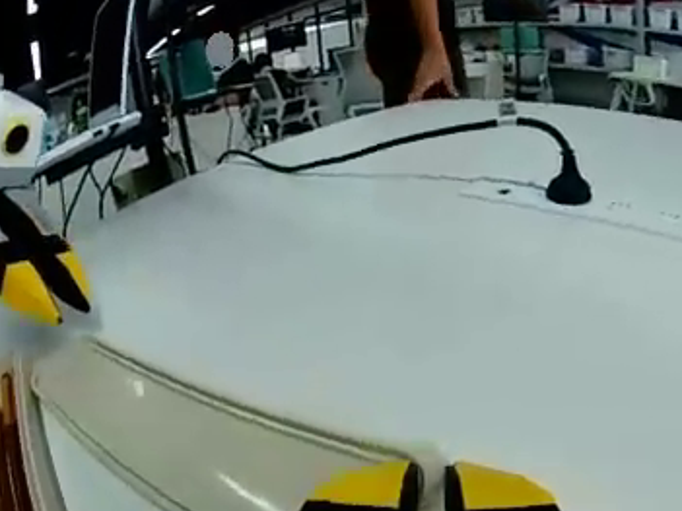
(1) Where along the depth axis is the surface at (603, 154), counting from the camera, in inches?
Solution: 15.1 inches
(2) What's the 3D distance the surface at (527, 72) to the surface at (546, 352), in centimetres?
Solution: 471.4 centimetres
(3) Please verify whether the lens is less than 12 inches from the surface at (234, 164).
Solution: No
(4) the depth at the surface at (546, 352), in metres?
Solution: 0.153 metres
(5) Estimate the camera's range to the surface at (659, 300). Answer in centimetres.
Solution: 16.0 centimetres
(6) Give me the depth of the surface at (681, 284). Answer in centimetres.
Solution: 16.5 centimetres
